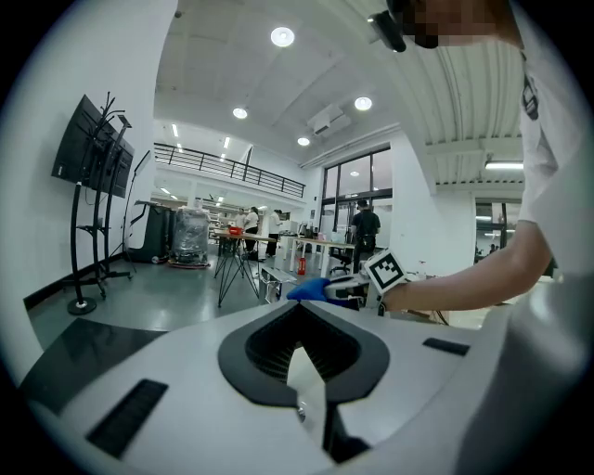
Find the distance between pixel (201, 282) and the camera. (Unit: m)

approximately 1.65 metres

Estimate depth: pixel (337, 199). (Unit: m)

approximately 6.03 metres

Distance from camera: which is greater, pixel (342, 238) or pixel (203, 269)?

pixel (342, 238)

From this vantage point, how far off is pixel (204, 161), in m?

approximately 4.60 metres

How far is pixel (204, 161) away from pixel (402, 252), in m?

approximately 7.64 metres

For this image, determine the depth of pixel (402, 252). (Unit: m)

approximately 3.52 metres

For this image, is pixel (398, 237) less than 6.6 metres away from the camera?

yes

